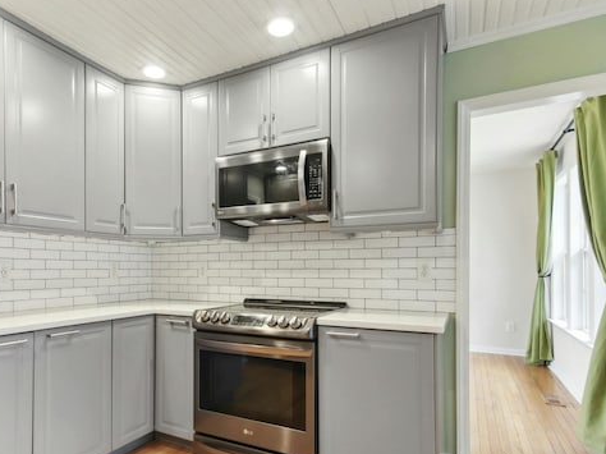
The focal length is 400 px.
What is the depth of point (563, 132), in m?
3.930
